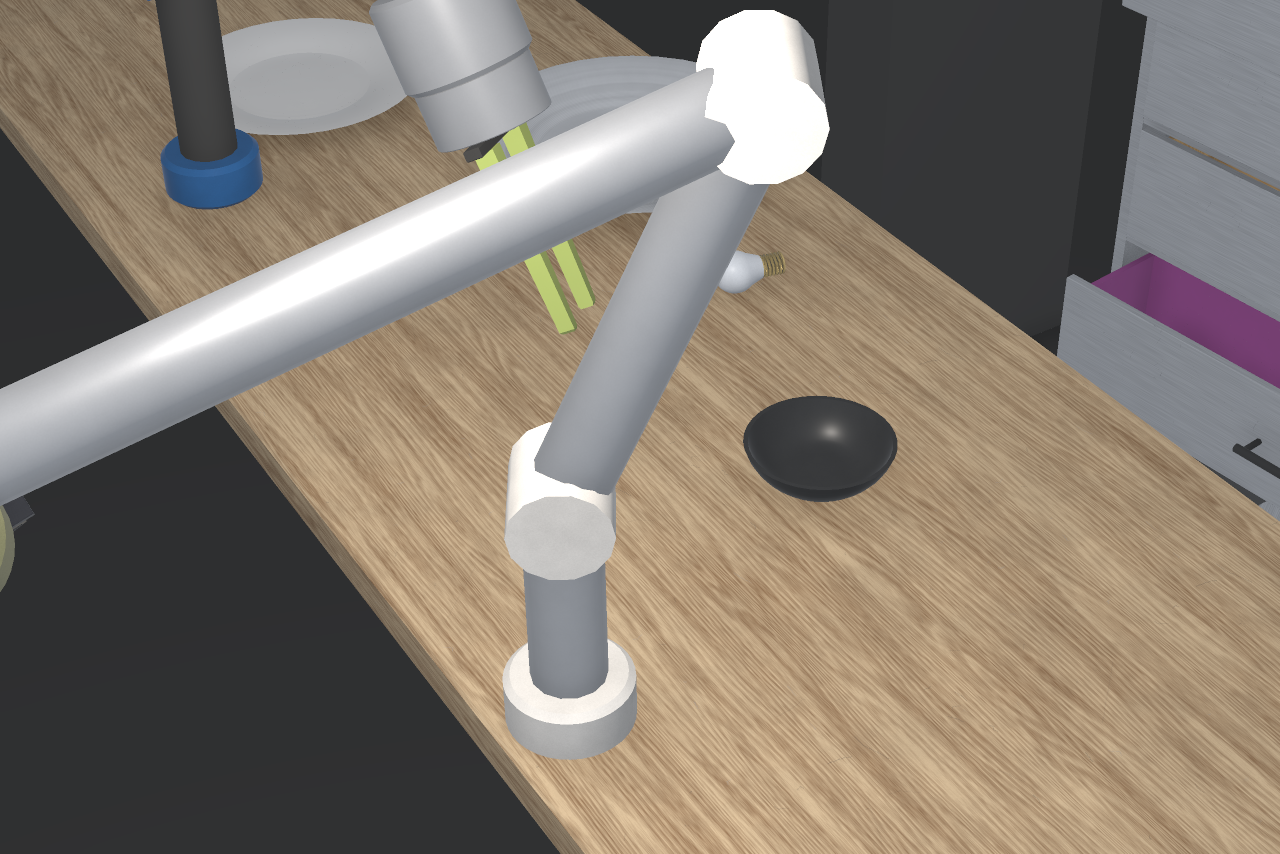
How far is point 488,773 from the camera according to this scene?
2411mm

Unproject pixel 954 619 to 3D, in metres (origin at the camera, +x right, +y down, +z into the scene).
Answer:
(0.185, 0.113, 1.250)

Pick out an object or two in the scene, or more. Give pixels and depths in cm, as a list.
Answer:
- plate [308, 75]: 179.2 cm

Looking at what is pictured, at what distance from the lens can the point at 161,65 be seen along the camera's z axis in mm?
1819

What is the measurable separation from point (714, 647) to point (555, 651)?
135 mm

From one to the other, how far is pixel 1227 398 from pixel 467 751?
970 millimetres

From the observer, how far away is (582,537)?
1.072 metres

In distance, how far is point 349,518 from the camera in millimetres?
1332

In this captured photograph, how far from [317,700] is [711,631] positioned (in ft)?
4.420

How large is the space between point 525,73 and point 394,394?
364 mm

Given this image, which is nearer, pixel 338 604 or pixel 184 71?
pixel 184 71

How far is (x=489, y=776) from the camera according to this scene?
2.407 meters

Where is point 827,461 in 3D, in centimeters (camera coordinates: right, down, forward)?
(12.0, 2.2, 136.5)

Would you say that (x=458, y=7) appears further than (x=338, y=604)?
No

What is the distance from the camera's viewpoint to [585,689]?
115.2 cm

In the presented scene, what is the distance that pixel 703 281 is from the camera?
0.993 meters

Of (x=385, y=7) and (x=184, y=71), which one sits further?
(x=184, y=71)

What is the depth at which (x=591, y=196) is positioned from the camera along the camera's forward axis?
91.7 cm
